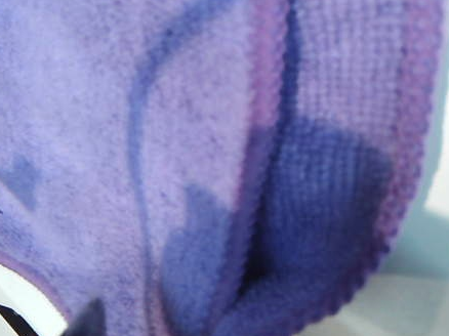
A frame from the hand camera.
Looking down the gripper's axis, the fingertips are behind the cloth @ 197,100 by 1.7 cm.
